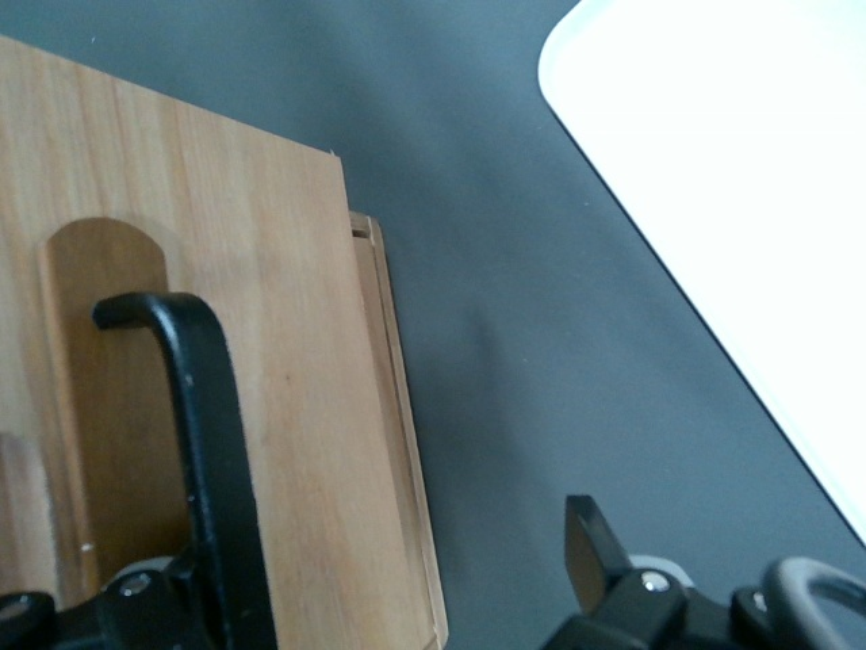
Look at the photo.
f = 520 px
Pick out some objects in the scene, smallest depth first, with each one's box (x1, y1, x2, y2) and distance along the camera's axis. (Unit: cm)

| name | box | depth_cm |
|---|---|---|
| wooden box | [0, 38, 447, 650] | 19.7 |
| white board | [539, 0, 866, 542] | 28.6 |

